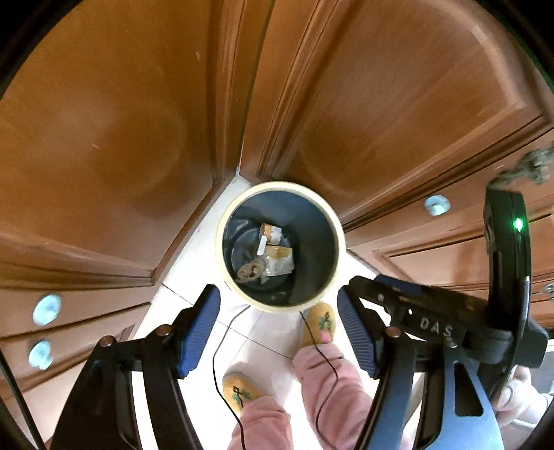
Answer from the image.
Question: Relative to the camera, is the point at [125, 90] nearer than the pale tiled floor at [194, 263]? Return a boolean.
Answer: true

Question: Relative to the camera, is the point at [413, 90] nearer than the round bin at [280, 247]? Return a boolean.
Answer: true

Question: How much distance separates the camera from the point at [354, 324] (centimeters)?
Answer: Roughly 8.5 cm from the viewpoint.

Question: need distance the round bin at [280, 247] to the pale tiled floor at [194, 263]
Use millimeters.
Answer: Roughly 240 mm.

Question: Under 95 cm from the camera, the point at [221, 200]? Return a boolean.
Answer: true

